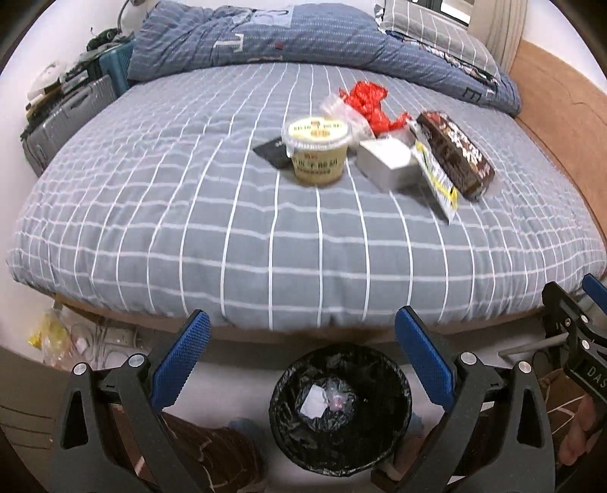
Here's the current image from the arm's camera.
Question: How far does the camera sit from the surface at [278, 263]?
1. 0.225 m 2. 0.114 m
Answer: 1. 0.225 m

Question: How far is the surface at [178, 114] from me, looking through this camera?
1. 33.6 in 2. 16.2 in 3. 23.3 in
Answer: 2. 16.2 in

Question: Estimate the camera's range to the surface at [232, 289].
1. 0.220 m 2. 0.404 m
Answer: 1. 0.220 m

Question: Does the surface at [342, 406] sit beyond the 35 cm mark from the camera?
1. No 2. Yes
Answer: 2. Yes

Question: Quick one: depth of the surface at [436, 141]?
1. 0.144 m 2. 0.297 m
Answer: 2. 0.297 m

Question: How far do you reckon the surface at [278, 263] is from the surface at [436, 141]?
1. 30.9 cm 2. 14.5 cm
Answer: 1. 30.9 cm

